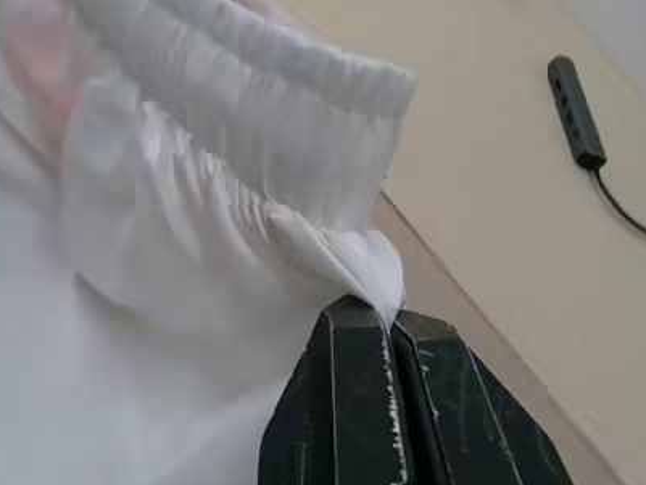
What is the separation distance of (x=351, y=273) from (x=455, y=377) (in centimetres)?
2.3

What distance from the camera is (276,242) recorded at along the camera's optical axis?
0.099 metres

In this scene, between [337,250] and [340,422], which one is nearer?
[340,422]

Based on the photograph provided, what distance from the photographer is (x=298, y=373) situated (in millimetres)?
73

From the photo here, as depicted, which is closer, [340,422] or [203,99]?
[340,422]

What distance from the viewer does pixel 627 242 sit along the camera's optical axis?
1.575 feet

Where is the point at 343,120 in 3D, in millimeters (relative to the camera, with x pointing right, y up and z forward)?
(3, 18, 96)

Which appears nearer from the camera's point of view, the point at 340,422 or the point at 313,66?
the point at 340,422

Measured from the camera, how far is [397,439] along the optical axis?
63 millimetres

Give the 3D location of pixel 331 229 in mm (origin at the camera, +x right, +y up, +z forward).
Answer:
(1, 2, 96)

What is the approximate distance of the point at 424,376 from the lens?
0.229 ft

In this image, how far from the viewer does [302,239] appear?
9.4 centimetres

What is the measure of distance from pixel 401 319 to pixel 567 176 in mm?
450

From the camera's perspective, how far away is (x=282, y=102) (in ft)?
0.323

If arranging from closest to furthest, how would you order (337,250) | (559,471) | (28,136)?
1. (559,471)
2. (337,250)
3. (28,136)

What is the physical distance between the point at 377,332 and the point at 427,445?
1.7 cm

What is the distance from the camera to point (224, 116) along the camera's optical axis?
0.345ft

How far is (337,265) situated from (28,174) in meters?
0.160

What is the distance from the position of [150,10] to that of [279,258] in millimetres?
52

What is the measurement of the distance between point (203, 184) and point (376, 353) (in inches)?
1.93

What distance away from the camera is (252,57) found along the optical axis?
0.101 metres

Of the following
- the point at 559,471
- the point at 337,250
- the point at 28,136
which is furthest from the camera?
the point at 28,136

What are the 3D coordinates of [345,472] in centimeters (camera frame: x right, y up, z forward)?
(0.2, -2.2, 5.9)
